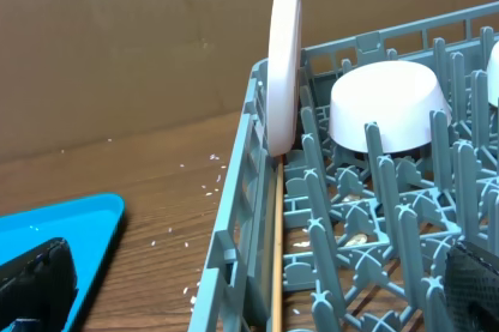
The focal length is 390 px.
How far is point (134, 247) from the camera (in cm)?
40.4
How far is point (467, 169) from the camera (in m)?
0.27
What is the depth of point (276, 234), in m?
0.33
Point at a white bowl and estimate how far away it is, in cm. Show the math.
Position in the image: (388, 94)
Edge pixels: (330, 107), (448, 107)
Span in the image = 448 − 330 = 118 px
True span ≈ 10.4 cm
Depth = focal length × true span ÷ span in the image = 390 × 10.4 ÷ 118 = 34.4 cm
